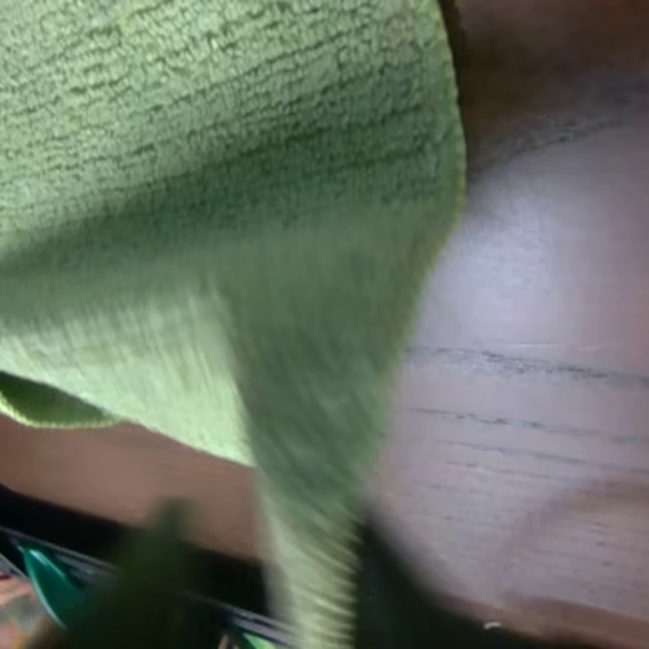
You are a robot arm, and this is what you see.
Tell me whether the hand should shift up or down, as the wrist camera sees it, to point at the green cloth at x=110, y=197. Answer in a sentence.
In the camera picture, the jaws need to travel toward the green cloth at x=110, y=197 by going up.
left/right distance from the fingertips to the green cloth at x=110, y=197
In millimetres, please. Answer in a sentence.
To be in line with the green cloth at x=110, y=197, the fingertips should slide 33 millimeters left.
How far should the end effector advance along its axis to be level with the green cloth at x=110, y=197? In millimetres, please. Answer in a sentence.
Along the gripper's pointing direction, the green cloth at x=110, y=197 lies ahead of the fingertips by 59 millimeters.
